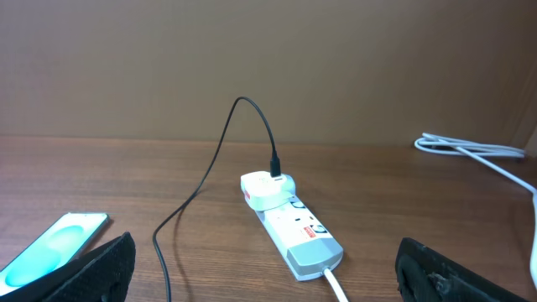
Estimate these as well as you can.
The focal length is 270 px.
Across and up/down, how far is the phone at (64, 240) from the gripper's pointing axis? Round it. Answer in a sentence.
It's 10 in left and 7 in down in the gripper's frame.
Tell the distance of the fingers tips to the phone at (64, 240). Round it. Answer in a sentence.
The straight-line distance between the gripper tips and the phone at (64, 240) is 14 in.
